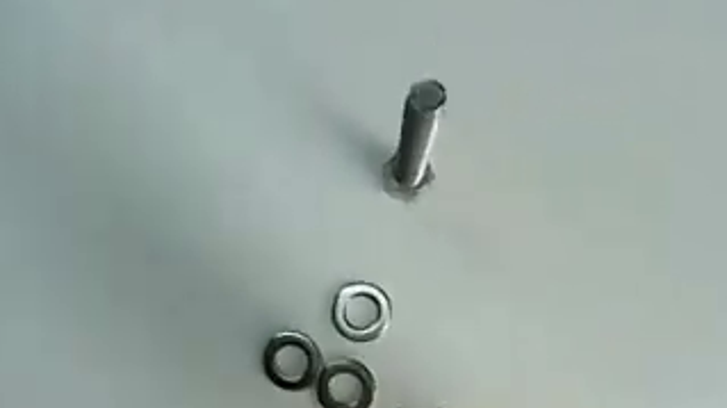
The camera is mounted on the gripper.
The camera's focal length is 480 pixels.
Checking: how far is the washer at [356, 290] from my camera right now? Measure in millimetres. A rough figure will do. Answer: around 157 mm
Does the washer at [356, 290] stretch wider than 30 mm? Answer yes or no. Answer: no
